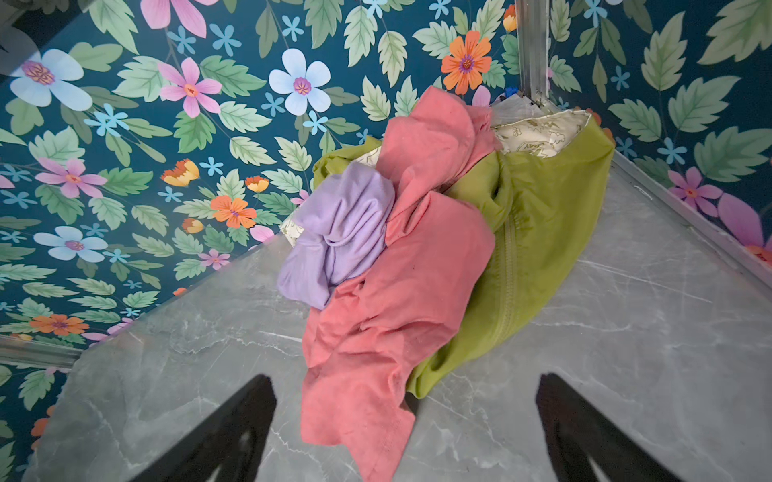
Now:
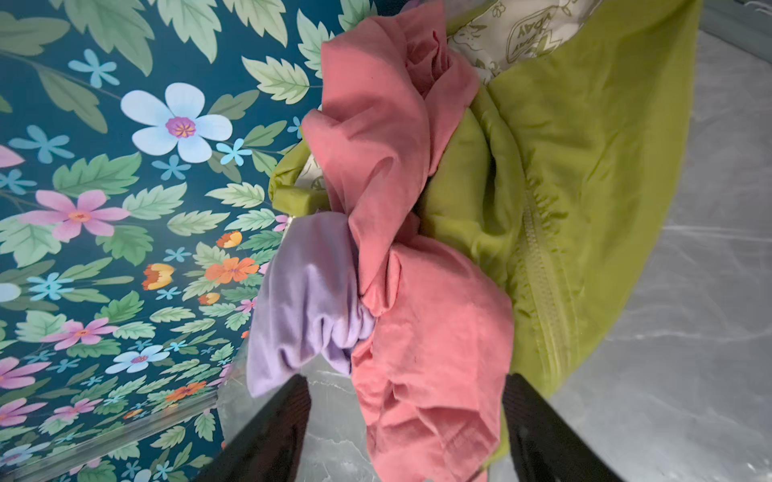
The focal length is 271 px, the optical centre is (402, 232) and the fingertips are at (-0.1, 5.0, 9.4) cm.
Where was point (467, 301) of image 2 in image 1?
[472, 223]
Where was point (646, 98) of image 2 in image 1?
[581, 192]
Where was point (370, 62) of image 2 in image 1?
[455, 103]
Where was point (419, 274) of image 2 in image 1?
[444, 206]
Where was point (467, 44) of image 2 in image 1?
[497, 136]
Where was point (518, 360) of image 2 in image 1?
[479, 301]
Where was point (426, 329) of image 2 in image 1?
[434, 240]
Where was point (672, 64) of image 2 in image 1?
[595, 180]
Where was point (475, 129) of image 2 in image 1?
[496, 161]
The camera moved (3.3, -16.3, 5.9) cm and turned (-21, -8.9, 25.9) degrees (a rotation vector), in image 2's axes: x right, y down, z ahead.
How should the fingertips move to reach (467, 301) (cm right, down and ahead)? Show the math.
Same point in image 1: (472, 223)
Lens distortion: small
Without the rotation = (472, 223) rotated by (21, 8.9, -25.9) degrees = (491, 70)
Shift in y = 70 - 301 = -231 px
Pixels from centre = 70 - 232 = -162 px
Depth = (focal length * move down - pixels from centre * move ahead) / shift = (271 * (-16.3) - (-162) * 5.9) / (-231) = (-4417.3 - (-955.8)) / (-231) = -3461.5 / (-231) = 15.0 cm
Right of the camera ≈ 3.6 cm
Down from the camera ≈ 3.6 cm
Offset = (right, down, depth) - fingertips = (3.6, 3.6, 15.0) - (-0.1, 5.0, 9.4) = (3.7, -1.4, 5.6) cm
If I closed now, would that point be between the fingertips? no
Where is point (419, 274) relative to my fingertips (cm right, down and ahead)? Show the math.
Same point in image 1: (444, 206)
Lens distortion: small
Without the rotation = (444, 206) rotated by (21, 8.9, -25.9) degrees = (453, 68)
Shift in y = 68 - 274 = -206 px
Pixels from centre = 68 - 232 = -164 px
Depth = (focal length * move down - pixels from centre * move ahead) / shift = (271 * (-16.3) - (-164) * 5.9) / (-206) = (-4417.3 - (-967.6)) / (-206) = -3449.7 / (-206) = 16.7 cm
Right of the camera ≈ 1.1 cm
Down from the camera ≈ 2.4 cm
Offset = (right, down, depth) - fingertips = (1.1, 2.4, 16.7) - (-0.1, 5.0, 9.4) = (1.2, -2.6, 7.3) cm
If I closed now, would that point be between the fingertips? no
